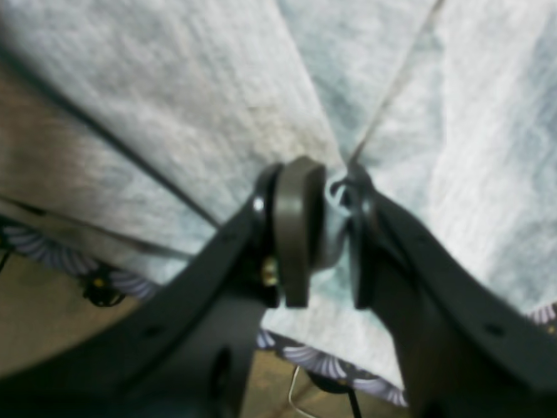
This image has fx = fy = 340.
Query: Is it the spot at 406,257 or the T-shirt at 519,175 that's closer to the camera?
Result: the spot at 406,257
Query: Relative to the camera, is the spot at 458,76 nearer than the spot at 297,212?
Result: no
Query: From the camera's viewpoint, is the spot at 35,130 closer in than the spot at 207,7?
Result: no
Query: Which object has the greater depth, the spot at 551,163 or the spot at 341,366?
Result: the spot at 341,366
